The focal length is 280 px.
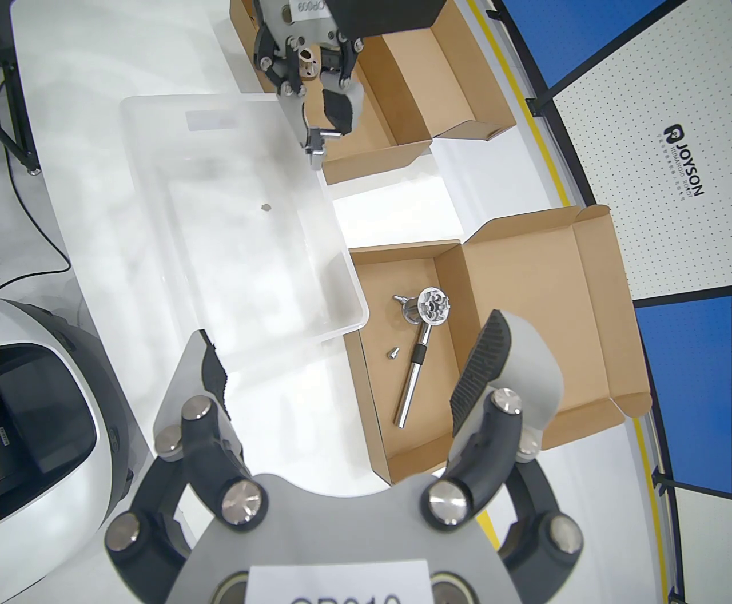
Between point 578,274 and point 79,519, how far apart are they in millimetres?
1016

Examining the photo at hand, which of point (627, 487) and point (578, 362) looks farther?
point (627, 487)

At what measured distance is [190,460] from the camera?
6.7cm

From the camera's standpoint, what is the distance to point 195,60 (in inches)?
15.16

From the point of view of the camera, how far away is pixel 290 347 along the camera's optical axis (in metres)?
0.385

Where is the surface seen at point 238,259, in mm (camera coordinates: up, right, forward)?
(50, -162, 373)

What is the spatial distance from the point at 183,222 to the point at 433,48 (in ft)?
2.020

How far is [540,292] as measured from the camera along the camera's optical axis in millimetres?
449

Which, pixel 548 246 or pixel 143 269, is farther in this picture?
pixel 548 246

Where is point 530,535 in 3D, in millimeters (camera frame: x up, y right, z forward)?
(-56, 41, 60)

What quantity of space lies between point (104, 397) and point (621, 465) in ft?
7.333

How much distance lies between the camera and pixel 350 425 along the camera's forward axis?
0.403 metres

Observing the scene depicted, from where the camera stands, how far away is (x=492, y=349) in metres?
0.089

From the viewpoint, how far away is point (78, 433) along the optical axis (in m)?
0.504

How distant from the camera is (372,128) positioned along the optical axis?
1.608 feet

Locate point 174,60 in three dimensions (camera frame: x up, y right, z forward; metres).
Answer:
(0.351, -0.270, 0.373)

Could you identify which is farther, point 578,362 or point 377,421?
point 578,362

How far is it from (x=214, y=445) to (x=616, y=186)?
194.2cm

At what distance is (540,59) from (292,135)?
5.952 feet

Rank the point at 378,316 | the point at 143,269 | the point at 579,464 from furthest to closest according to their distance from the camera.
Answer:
the point at 579,464 → the point at 378,316 → the point at 143,269

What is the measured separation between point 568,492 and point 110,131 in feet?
6.348

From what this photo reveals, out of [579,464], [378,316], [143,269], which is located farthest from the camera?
[579,464]

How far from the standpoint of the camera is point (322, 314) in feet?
1.341
